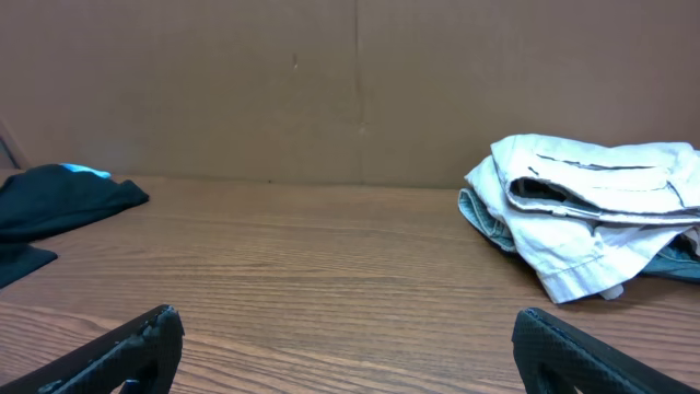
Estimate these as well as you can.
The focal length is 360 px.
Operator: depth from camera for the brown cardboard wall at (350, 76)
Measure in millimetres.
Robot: 559 mm
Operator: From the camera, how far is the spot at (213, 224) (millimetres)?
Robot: 544 mm
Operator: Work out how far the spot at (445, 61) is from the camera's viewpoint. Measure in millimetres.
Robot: 519 mm
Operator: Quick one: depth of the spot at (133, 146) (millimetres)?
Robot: 725 mm
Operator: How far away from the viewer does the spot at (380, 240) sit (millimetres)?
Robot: 480 mm
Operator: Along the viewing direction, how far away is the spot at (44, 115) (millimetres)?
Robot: 738 mm
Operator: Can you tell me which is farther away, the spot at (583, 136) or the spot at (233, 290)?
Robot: The spot at (583, 136)
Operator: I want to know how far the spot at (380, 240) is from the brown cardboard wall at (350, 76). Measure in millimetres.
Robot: 263 mm
